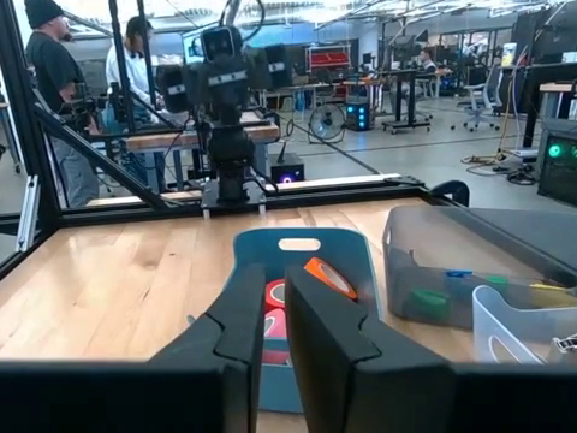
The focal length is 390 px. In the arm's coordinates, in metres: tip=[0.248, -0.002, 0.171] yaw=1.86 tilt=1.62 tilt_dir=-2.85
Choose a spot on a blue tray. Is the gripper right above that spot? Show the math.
Blue tray: at (344, 250)
Going straight down, the gripper lands: below the picture
Error right in the picture ≈ 0.092 m
Error up in the picture ≈ 0.300 m
Picture right, in the arm's axes = (cos(yaw), sin(yaw)) = (cos(1.86), sin(1.86)) = (-0.285, 0.958)
Picture up, in the arm's axes = (-sin(yaw), cos(yaw)) = (-0.958, -0.285)
Move = error right × picture right + error up × picture up = 0.092 × (-0.285, 0.958) + 0.300 × (-0.958, -0.285) = (-0.314, 0.003) m
New position = tip + move = (0.248, -0.002) + (-0.314, 0.003) = (-0.066, 0.001) m
Distance to move = √((-0.314)² + 0.003²) = 0.314 m
Lined up (within 0.02 m)? 0.314 ≥ 0.02, so no
